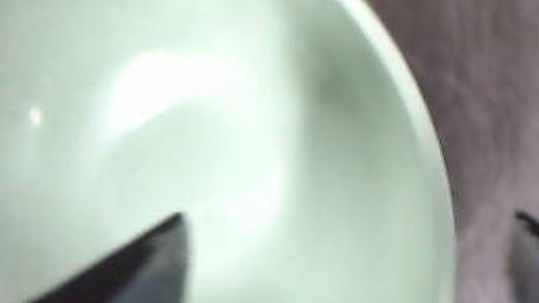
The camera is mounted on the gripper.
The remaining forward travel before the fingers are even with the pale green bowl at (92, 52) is 5.8 centimeters.
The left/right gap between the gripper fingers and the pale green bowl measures 6.7 centimeters left.
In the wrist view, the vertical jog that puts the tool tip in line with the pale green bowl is 1.7 centimeters up.
